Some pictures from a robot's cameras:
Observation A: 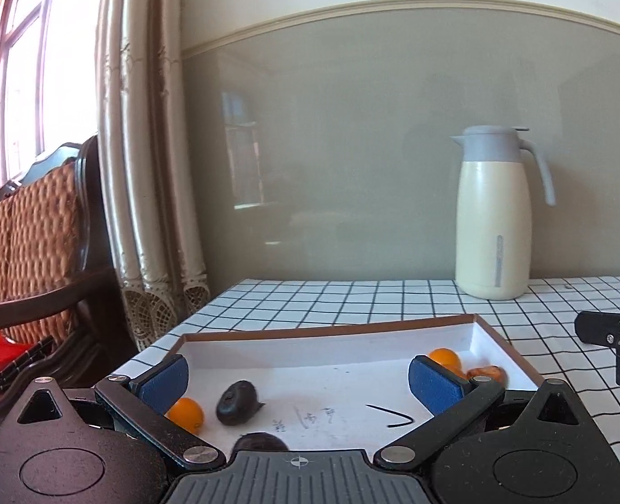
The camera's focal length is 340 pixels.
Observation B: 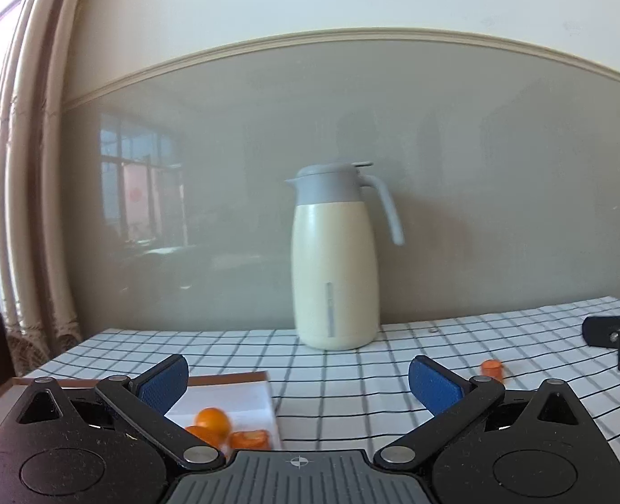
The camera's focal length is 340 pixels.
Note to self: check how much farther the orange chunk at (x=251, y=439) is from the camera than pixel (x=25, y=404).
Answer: The orange chunk at (x=251, y=439) sits 186 mm further back.
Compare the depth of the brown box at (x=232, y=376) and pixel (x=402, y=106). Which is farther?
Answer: It's pixel (x=402, y=106).
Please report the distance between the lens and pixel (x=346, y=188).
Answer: Pixel (x=346, y=188) sits about 479 mm away.
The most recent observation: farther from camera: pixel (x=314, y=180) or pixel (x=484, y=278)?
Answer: Pixel (x=484, y=278) is further away.
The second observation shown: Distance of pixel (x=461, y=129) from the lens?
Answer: Around 568 mm.
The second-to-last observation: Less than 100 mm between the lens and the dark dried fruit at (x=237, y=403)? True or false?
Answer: false
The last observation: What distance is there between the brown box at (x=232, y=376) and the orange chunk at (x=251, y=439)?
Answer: That's roughly 90 mm.
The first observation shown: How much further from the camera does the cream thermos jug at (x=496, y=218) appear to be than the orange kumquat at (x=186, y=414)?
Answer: Close to 205 mm.
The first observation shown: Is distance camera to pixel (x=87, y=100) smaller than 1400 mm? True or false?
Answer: true
